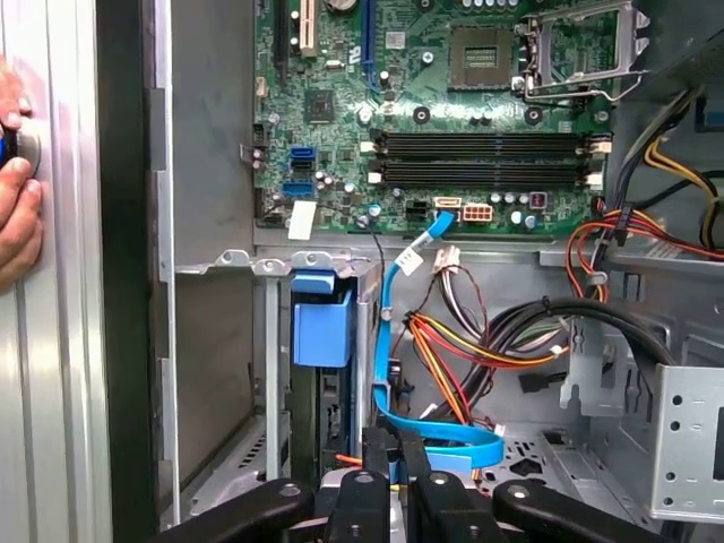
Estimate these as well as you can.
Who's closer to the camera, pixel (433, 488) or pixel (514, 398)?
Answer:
Pixel (433, 488) is the nearer one.
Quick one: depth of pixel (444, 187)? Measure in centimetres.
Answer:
30.6 centimetres.
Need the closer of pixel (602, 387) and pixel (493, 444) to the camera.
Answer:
That would be pixel (493, 444).
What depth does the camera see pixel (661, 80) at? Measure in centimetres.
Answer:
The camera is 26.1 centimetres from pixel (661, 80).
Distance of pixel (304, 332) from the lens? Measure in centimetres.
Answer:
Looks like 18.4 centimetres.
